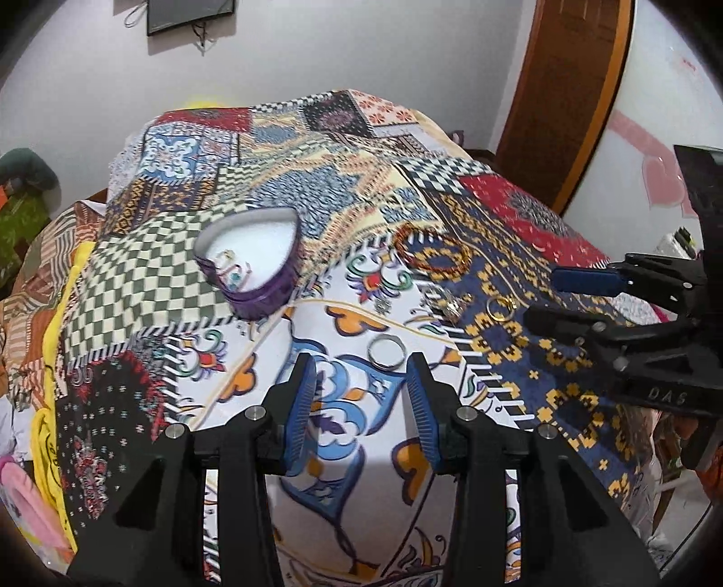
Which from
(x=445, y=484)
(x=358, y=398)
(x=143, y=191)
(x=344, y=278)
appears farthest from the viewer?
(x=143, y=191)

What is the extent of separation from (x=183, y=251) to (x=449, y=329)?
0.256 m

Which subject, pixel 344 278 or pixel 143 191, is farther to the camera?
pixel 143 191

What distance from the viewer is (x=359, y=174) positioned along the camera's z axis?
1.002 ft

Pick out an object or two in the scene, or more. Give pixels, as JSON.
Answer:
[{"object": "silver ring", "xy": [386, 352]}]

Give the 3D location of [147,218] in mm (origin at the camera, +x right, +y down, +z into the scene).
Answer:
(-310, -105, 301)

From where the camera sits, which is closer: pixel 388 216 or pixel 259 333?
pixel 259 333

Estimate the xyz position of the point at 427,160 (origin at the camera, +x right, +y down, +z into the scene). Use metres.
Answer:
(0.091, -0.184, 0.353)

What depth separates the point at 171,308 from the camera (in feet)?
0.653

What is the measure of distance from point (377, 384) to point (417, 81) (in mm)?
1763

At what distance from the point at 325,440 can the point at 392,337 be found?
71 millimetres

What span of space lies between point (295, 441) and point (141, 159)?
0.548 m

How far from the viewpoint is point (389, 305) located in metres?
0.177

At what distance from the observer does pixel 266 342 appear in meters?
0.191

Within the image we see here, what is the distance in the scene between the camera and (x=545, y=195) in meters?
1.524

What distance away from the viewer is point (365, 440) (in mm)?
118

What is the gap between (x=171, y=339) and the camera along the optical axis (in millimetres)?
179

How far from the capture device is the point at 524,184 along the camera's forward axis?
5.525ft
